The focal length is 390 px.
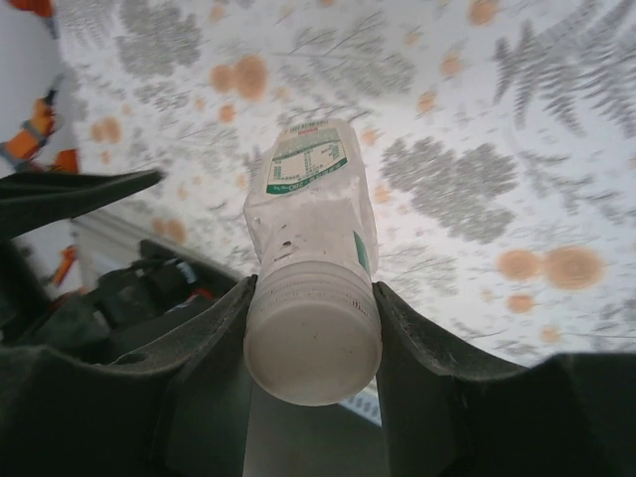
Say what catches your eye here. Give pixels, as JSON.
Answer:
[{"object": "clear bottle", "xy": [310, 189]}]

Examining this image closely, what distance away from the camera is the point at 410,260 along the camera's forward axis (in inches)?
15.86

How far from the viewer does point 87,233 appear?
72.2 centimetres

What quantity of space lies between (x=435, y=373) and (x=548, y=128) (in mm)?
307

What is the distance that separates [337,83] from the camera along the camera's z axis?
0.380 meters

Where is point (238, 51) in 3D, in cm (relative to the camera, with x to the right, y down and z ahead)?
(-9.0, -20.4, 42.6)

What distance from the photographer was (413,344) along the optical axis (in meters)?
0.085

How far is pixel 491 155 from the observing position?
1.087 ft

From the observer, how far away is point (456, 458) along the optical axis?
0.063 meters

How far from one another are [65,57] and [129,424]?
2.327ft

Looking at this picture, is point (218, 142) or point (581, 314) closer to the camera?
point (581, 314)

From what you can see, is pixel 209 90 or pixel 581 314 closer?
pixel 581 314

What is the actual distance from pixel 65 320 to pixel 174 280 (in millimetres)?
340

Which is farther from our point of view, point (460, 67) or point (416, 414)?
point (460, 67)

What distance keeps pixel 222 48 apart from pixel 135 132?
207 millimetres

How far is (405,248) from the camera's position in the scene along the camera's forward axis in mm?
401

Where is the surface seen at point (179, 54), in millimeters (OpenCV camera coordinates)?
(-170, -221, 469)

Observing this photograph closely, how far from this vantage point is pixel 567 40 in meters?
0.280
